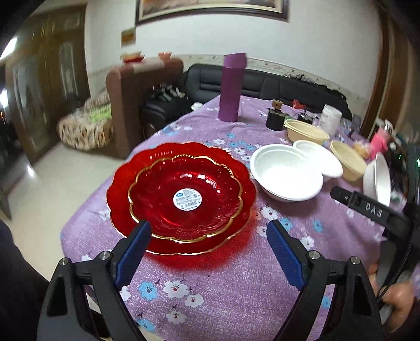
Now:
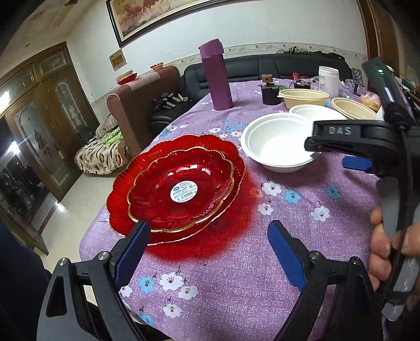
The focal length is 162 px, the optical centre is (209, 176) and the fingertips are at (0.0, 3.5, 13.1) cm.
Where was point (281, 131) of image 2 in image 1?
[285, 162]
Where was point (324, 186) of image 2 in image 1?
[311, 219]
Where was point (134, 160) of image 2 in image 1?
[137, 154]
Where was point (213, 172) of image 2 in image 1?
[220, 188]
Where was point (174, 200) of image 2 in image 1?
[177, 207]
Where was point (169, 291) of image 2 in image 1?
[175, 298]
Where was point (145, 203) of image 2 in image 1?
[146, 203]
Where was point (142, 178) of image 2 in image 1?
[144, 175]
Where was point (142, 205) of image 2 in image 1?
[143, 205]
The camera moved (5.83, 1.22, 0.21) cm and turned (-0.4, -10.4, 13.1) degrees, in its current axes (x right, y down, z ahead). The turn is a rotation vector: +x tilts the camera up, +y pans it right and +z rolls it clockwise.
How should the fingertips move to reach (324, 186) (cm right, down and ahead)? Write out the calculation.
Match in image 1: (311, 219)
Lens distortion: too large to triangulate
Estimated depth ≈ 18.9 cm
Right of the camera ≈ 16.5 cm
Down from the camera ≈ 1.4 cm
From the fingertips = (right, down, depth) - fingertips = (16.5, 1.4, 18.9) - (0.0, 3.5, 13.1) = (16.5, -2.1, 5.8) cm
Would closing now pinch that exact spot? no
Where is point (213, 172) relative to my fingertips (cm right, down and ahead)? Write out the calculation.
Match in image 1: (220, 188)
Lens distortion: small
Without the rotation = (220, 188) rotated by (0.4, 10.4, -13.1) degrees = (252, 181)
Parallax in x = 252 - 213 = 39 px
Pixels from centre = 252 - 209 = 43 px
Depth = (focal length × move right - pixels from centre × move ahead) / parallax = (162 × 5.83 - 43 × 0.21) / 39 = (944.46 - 9.03) / 39 = 935.43 / 39 = 24.0 cm
Right of the camera = (x - centre x) × depth / focal length = (213 - 209) × 24.0 / 162 = 0.6 cm
Down from the camera = (y - centre y) × depth / focal length = (172 - 176) × 24.0 / 162 = -0.6 cm
From the fingertips = (right, down, depth) - fingertips = (0.6, -0.6, 24.0) - (0.0, 3.5, 13.1) = (0.6, -4.1, 10.9) cm
Would closing now pinch that exact spot? no
